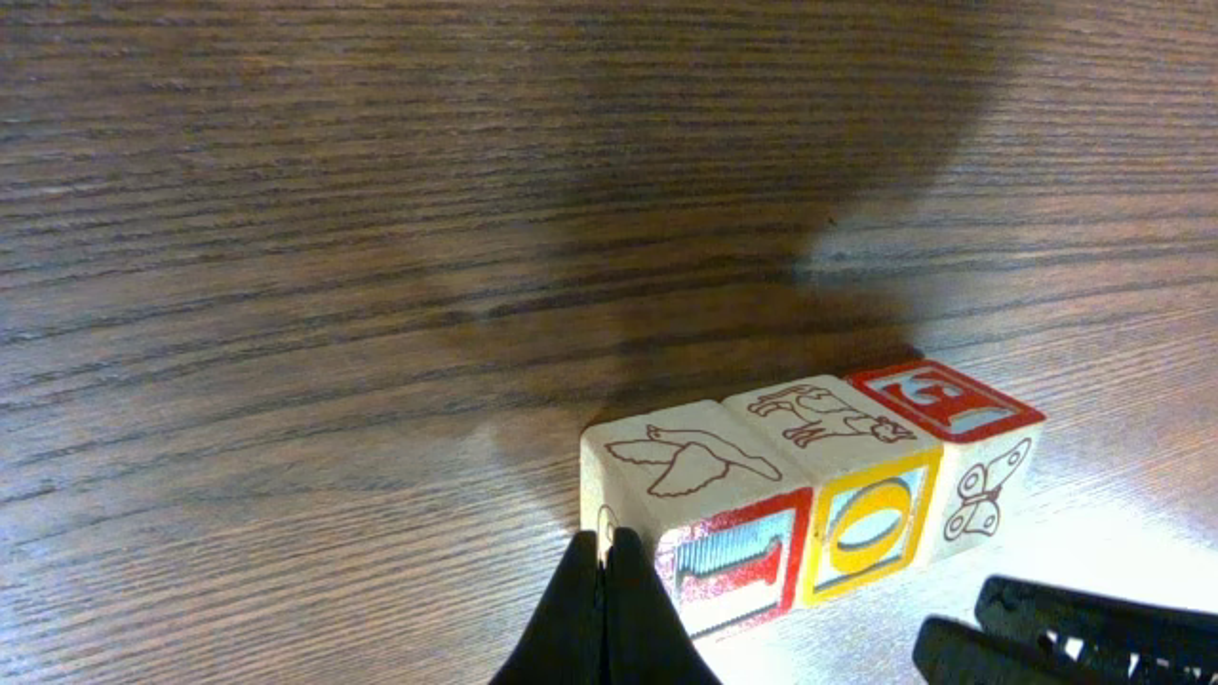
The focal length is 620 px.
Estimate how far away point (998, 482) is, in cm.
12.6
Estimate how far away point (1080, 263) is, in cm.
16.2
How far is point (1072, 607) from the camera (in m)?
0.154
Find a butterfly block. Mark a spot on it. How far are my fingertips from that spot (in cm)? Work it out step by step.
Where the fingertips would meet: at (605, 563), depth ≈ 9.5 cm
Butterfly block: at (986, 427), depth ≈ 12.1 cm
Forward = object depth − fingertip depth = 12.1 − 9.5 = 2.6 cm
Right of the fingertips ≈ 7.5 cm
Down from the fingertips ≈ -1.7 cm
Distance = √(forward² + right² + down²) = √(2.6² + 7.5² + (-1.7)²) = 8.1 cm
